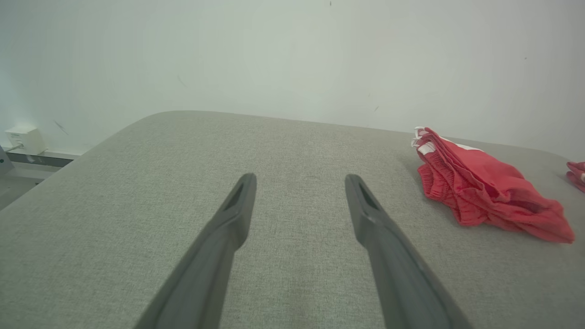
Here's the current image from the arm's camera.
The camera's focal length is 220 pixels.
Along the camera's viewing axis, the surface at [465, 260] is 8.7 inches out.
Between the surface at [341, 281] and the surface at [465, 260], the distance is 5.4 inches.
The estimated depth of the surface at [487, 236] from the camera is 9.6 inches.
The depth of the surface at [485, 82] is 24.2 inches.
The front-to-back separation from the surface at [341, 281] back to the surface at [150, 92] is 18.0 inches.
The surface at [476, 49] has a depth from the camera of 22.5 inches.
